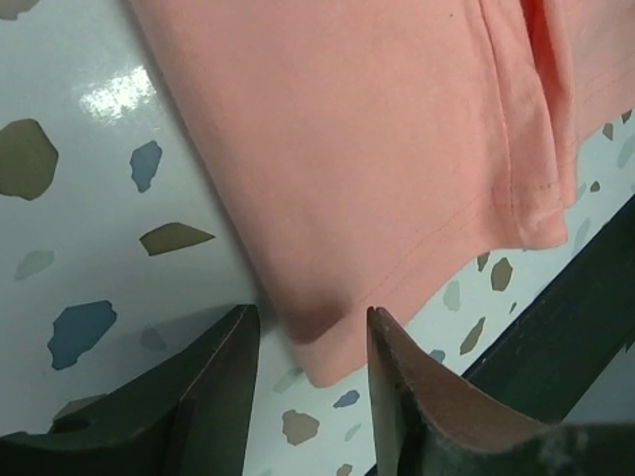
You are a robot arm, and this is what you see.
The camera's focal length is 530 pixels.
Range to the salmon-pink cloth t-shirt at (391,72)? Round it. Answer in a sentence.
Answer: In this image, the depth of the salmon-pink cloth t-shirt is roughly 0.15 metres.
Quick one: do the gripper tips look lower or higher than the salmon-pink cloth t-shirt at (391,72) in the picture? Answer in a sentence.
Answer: The gripper tips are lower in the picture.
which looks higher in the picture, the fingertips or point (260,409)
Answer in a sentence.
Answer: The fingertips are higher in the picture.
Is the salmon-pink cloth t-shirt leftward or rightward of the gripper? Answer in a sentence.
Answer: For alignment with the salmon-pink cloth t-shirt, the direction of travel is right.
